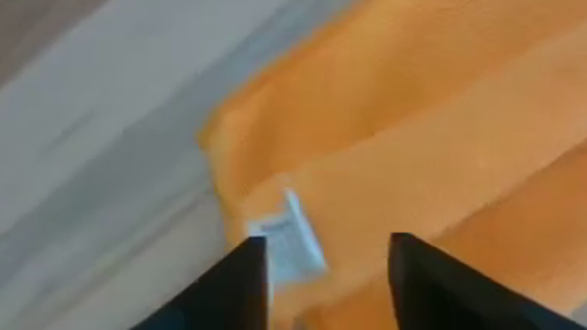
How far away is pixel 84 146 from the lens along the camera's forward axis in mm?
188

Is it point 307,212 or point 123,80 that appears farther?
point 123,80

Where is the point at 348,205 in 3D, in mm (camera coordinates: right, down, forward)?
(17, 13, 164)

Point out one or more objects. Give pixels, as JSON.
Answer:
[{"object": "small white tag", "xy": [293, 233]}]

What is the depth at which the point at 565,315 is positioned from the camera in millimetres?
167

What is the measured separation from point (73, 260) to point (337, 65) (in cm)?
11.9

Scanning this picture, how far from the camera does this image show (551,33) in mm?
172

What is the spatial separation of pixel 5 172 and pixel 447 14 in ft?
0.56

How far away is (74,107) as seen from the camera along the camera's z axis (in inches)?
7.43

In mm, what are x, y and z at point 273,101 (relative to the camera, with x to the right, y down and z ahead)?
(-7, -22, 179)

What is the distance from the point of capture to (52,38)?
191 millimetres

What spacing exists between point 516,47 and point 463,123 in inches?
1.30

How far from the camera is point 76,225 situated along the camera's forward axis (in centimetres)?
18.6

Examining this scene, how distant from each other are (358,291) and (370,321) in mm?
11

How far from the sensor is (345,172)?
166mm

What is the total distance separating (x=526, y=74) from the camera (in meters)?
0.17

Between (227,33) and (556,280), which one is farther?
(227,33)
